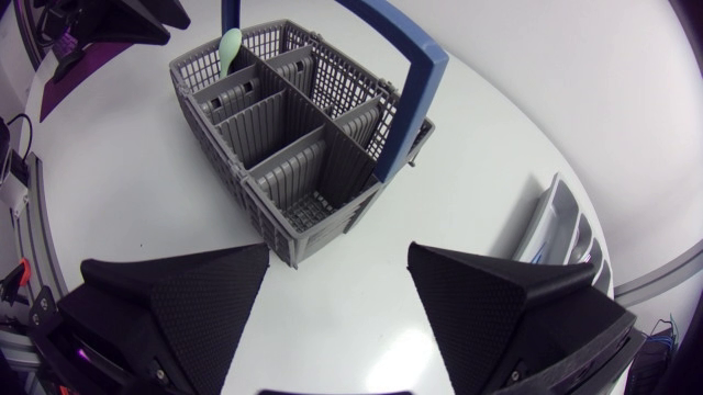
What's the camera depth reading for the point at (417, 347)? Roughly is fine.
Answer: 22 cm
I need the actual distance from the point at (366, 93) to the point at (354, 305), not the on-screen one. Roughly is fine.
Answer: 21 cm
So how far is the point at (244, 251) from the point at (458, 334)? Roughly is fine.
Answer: 8 cm
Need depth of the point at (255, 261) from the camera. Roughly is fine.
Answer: 9 cm
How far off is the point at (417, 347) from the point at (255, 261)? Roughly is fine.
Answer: 22 cm
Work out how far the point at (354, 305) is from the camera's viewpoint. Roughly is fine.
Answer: 23 cm
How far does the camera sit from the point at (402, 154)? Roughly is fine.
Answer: 16 cm
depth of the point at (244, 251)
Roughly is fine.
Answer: 8 cm
